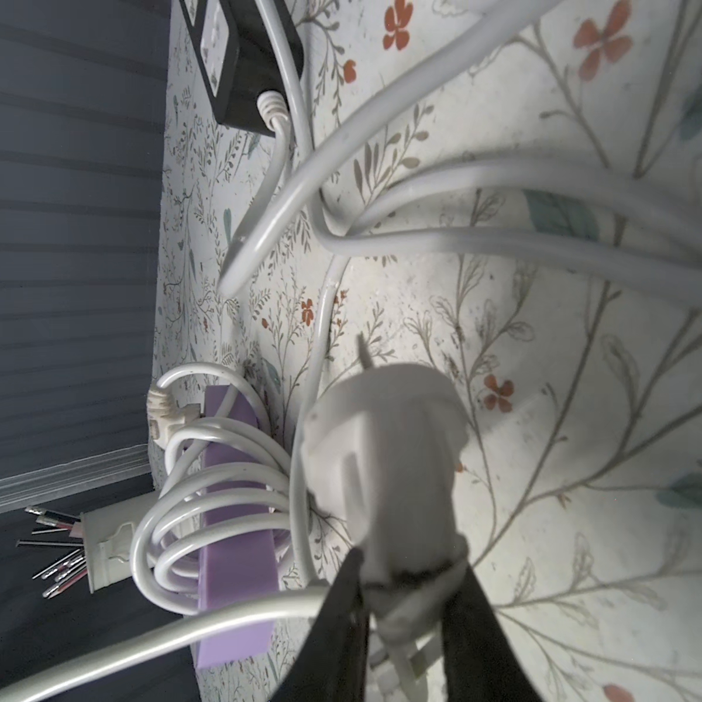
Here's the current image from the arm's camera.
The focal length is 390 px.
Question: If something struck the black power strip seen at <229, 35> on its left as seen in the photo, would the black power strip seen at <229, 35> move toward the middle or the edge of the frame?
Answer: The middle

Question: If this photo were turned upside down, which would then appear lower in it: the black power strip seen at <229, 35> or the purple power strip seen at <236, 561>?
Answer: The black power strip

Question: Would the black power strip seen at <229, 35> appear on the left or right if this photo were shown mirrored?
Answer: Right

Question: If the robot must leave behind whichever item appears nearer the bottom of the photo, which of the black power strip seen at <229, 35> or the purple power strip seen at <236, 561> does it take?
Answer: The black power strip

